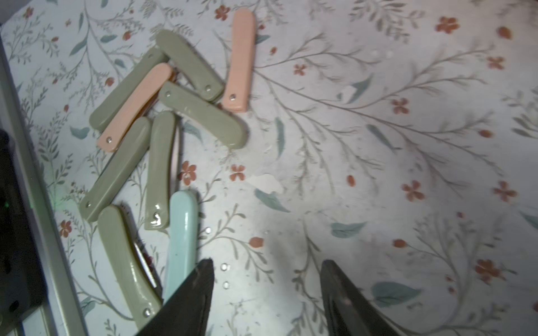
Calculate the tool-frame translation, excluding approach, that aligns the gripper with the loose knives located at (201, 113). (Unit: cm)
Go 6.1 cm left and 5.0 cm up.
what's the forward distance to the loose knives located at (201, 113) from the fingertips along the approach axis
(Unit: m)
That'd be 0.109 m.
